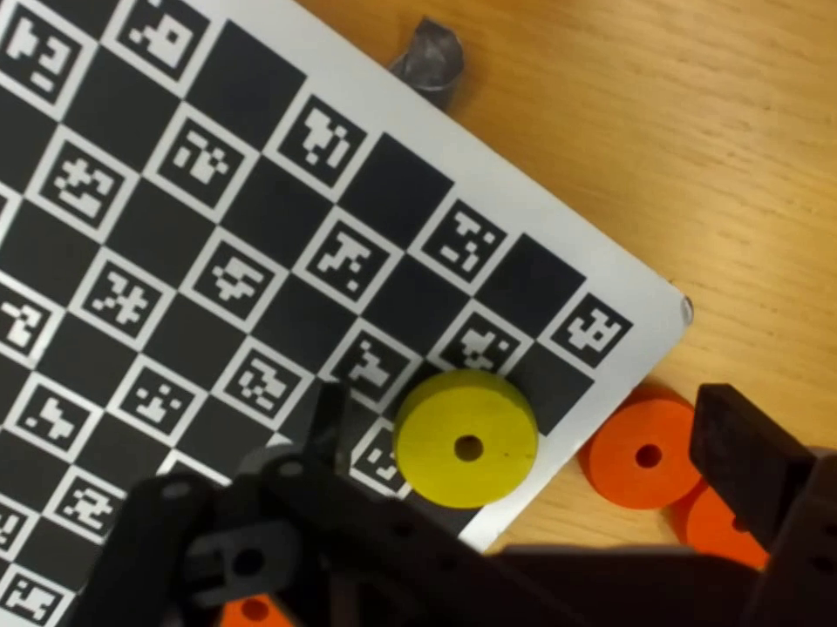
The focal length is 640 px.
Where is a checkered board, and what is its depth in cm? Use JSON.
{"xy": [178, 223], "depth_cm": 15.0}
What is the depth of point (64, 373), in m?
0.164
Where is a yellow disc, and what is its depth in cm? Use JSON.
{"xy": [465, 434], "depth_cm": 16.1}
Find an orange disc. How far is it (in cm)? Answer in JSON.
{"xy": [643, 475], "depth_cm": 18.3}
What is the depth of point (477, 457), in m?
0.164
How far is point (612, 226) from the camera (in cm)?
17.2
